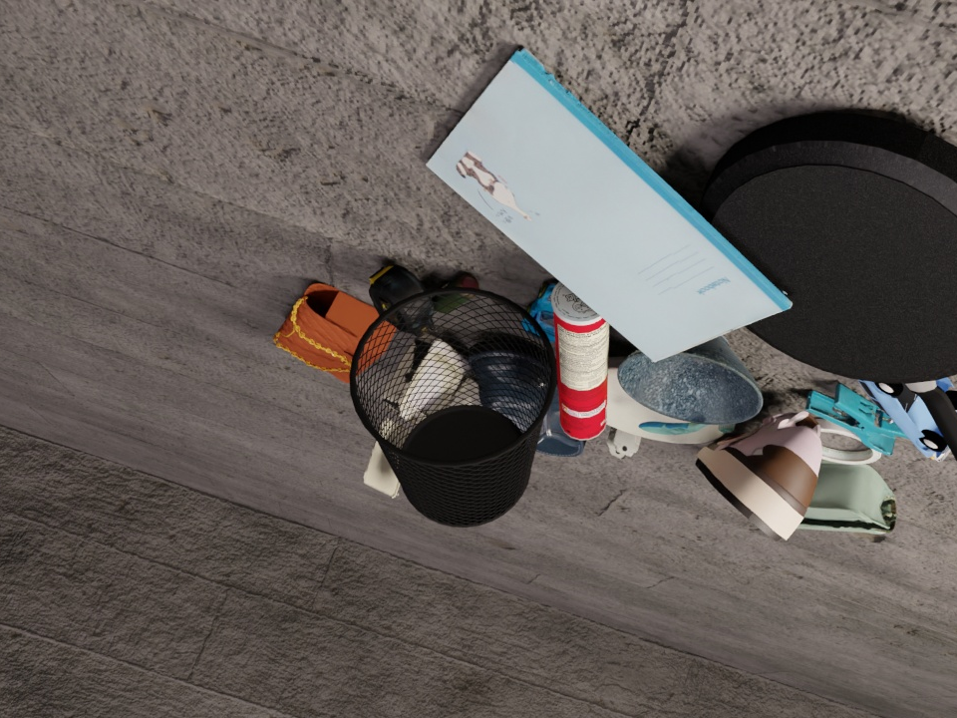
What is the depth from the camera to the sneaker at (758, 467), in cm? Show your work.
Edge pixels: (783, 413), (783, 540)
Physical size parallel to the image plane ~ 13.5 cm
Apparent size = 540 - 413 = 127 px
Focal length ~ 910 px
Distance = focal length * physical size / apparent size = 910 * 13.5 / 127 = 96.7 cm
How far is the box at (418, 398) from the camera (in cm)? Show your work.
Edge pixels: (454, 348), (375, 489)
Physical size parallel to the image plane ~ 18.7 cm
Apparent size = sqrt((454 - 375)**2 + (489 - 348)**2) = 162 px
Distance = focal length * physical size / apparent size = 910 * 18.7 / 162 = 105.0 cm
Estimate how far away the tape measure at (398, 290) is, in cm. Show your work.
Edge pixels: (374, 273), (431, 324)
Physical size parallel to the image plane ~ 7.7 cm
Apparent size = sqrt((431 - 374)**2 + (324 - 273)**2) = 76 px
Distance = focal length * physical size / apparent size = 910 * 7.7 / 76 = 92.2 cm
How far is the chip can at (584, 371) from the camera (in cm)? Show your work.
Edge pixels: (569, 288), (580, 440)
Physical size parallel to the image plane ~ 14.6 cm
Apparent size = sqrt((580 - 569)**2 + (440 - 288)**2) = 152 px
Distance = focal length * physical size / apparent size = 910 * 14.6 / 152 = 87.4 cm
